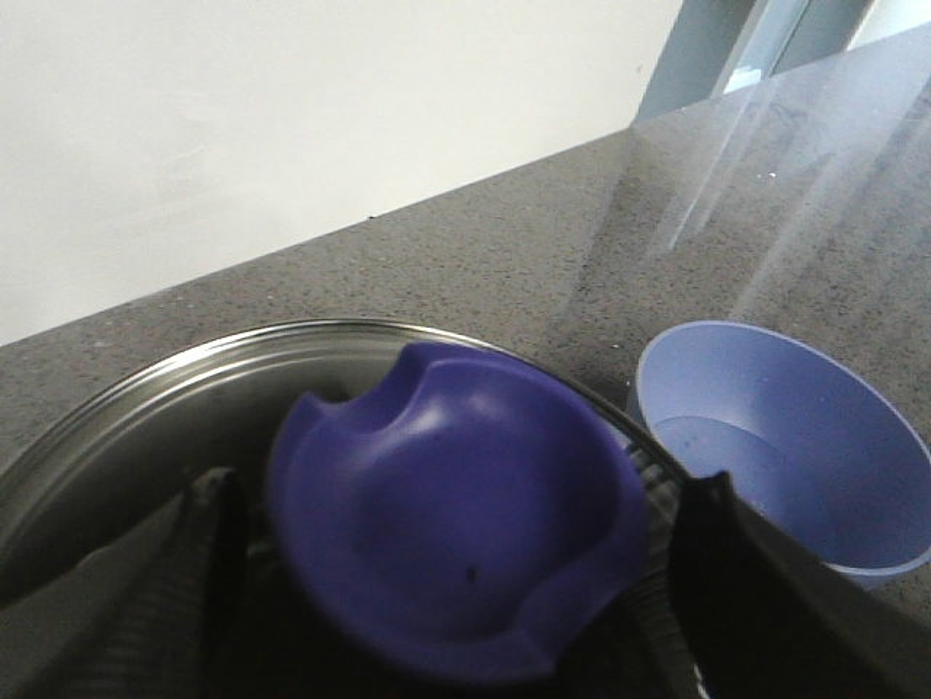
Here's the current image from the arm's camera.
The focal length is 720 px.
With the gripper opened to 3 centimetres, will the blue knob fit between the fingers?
No

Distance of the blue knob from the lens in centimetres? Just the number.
11.9

